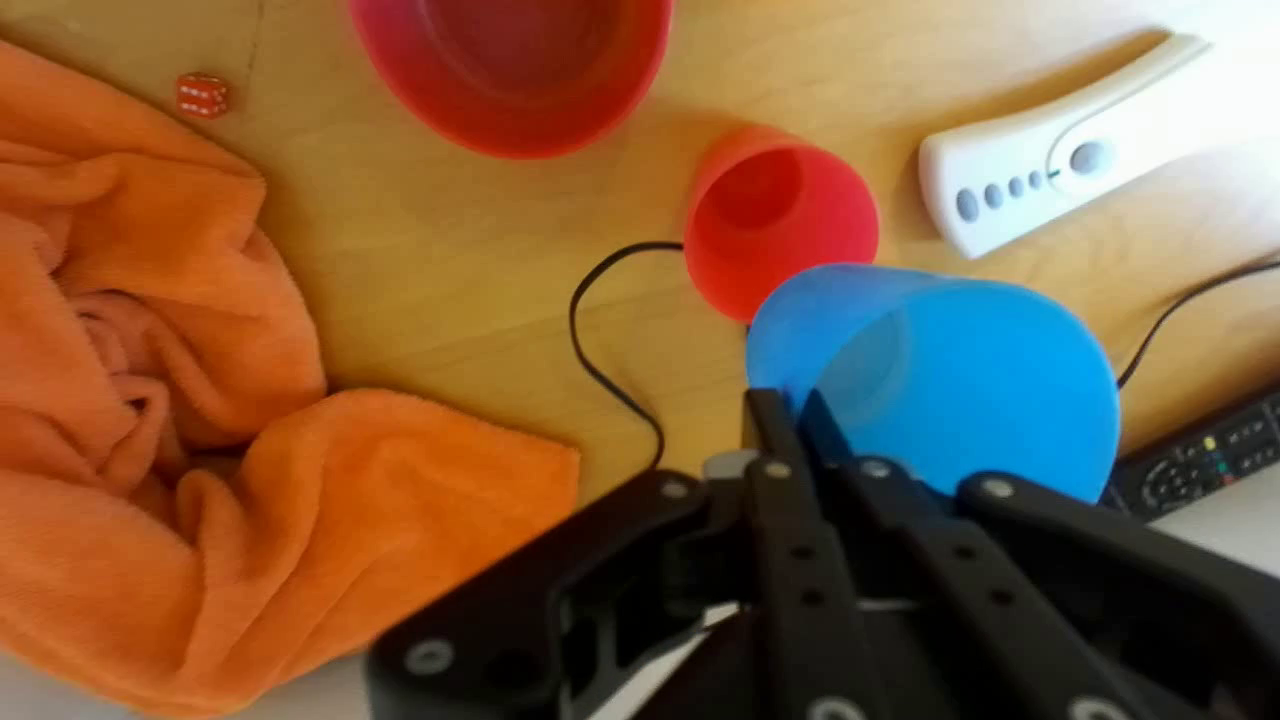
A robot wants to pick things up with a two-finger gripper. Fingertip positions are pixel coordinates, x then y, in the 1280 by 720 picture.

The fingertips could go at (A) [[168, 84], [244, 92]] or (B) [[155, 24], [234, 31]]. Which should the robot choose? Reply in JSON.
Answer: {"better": "A", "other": "misses"}

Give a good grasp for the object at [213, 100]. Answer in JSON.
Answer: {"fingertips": [[163, 80], [250, 107]]}

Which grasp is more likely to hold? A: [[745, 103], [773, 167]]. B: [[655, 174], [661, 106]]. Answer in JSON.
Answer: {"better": "A", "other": "misses"}

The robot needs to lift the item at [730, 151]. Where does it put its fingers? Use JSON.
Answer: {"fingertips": [[741, 106], [757, 166]]}

